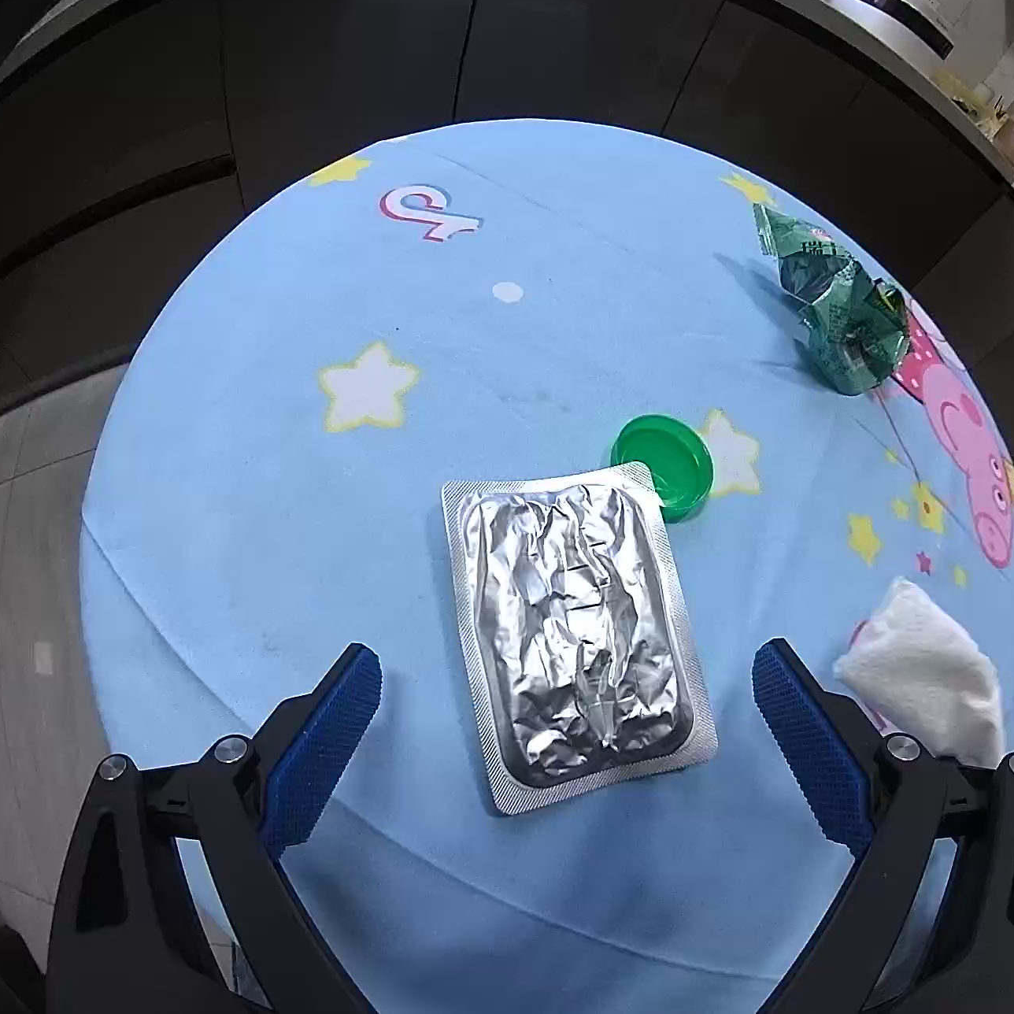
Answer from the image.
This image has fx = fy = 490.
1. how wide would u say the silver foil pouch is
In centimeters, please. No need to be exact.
6
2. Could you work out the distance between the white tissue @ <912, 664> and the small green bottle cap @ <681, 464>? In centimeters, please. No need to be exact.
11
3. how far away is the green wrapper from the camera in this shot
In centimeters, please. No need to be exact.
21
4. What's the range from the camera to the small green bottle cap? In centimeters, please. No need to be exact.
17
